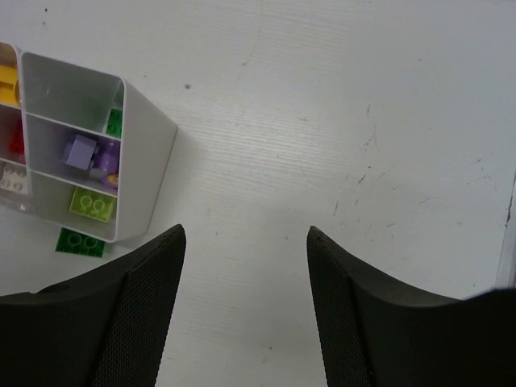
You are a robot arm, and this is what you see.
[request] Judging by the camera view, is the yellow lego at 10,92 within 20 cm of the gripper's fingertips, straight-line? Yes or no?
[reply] No.
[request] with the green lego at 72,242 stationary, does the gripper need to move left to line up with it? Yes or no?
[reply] Yes.
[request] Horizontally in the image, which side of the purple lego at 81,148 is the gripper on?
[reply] Right.
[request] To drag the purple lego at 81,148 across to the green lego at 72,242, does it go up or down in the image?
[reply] Down.
